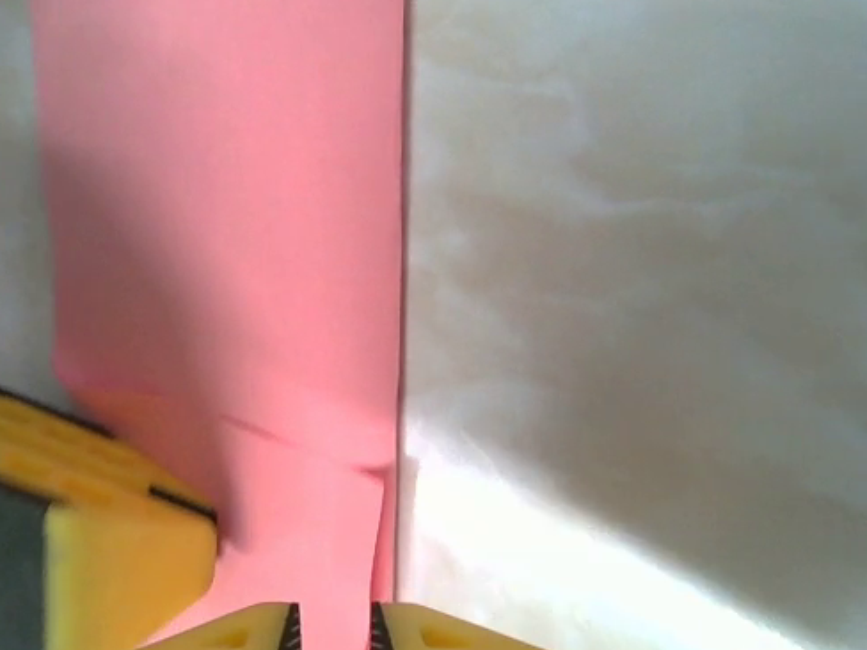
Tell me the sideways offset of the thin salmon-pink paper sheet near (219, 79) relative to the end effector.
Around 0.8 in left.
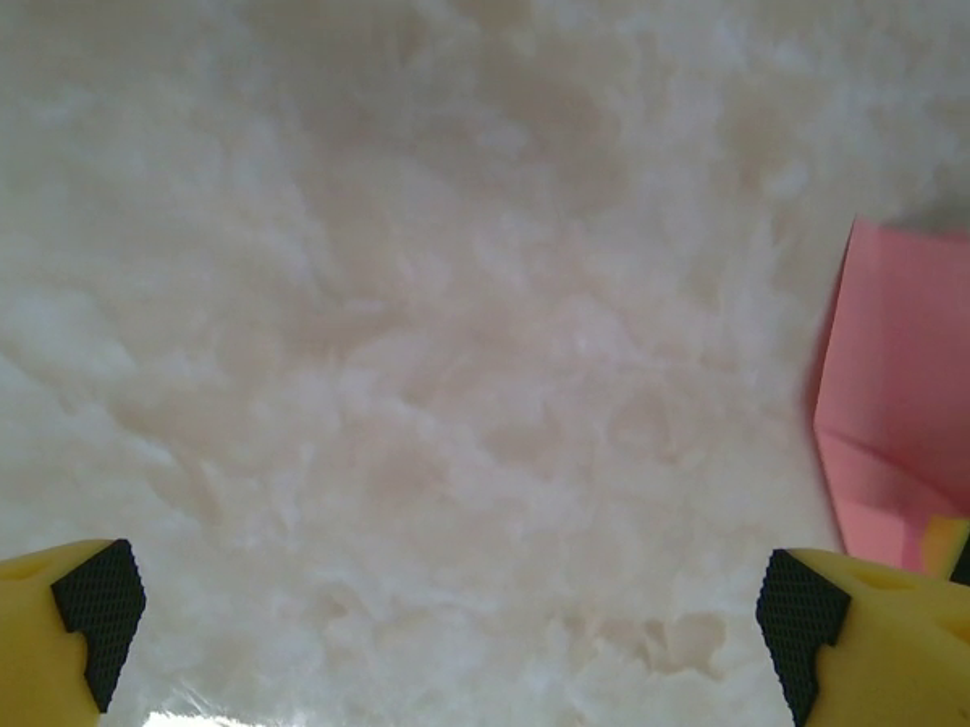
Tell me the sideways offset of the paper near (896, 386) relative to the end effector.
Around 8.1 in right.
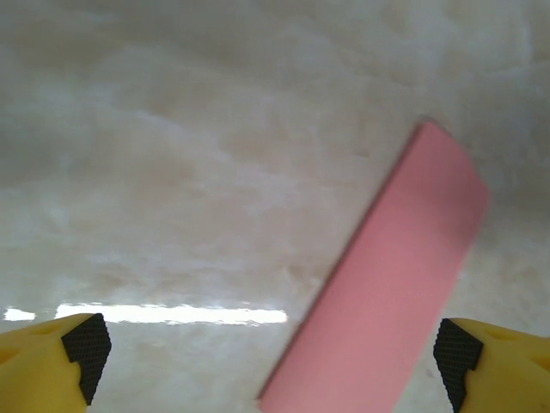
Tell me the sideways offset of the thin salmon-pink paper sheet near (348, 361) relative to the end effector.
Around 2.1 in right.
